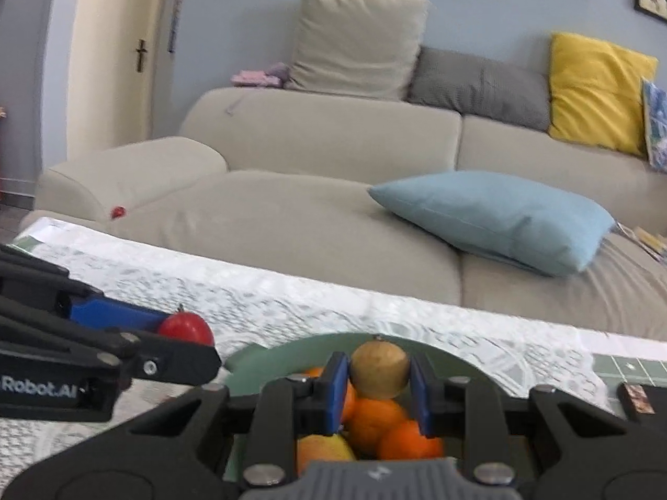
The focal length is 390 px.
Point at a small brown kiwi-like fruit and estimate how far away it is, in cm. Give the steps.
Pixel: (377, 363)
Endpoints: (376, 399), (382, 340)
Apparent size = √((382 − 376)² + (399 − 340)²) = 59 px
Physical size ≈ 2.1 cm
Depth = focal length × physical size ÷ apparent size = 390 × 2.1 ÷ 59 = 13.9 cm
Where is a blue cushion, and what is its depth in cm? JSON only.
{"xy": [511, 219], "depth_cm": 66.3}
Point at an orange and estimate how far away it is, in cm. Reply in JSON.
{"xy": [404, 441], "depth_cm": 24.1}
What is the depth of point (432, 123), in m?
1.196
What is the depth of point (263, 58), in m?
1.336
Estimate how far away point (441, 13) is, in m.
1.197
